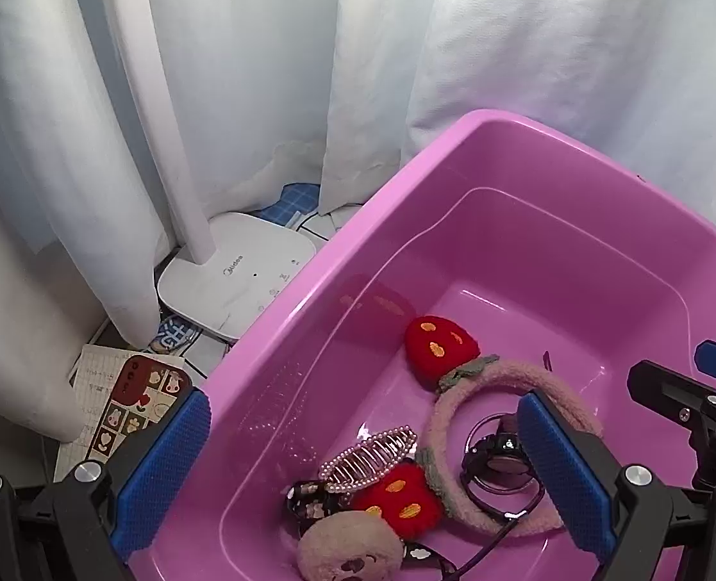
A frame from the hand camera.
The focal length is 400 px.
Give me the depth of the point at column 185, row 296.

About 364 millimeters

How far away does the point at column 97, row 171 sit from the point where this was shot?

About 213 millimeters

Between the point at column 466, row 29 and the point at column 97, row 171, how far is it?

About 258 millimeters

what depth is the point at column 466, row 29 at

About 201 millimeters

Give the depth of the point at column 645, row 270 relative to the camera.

About 258 millimeters

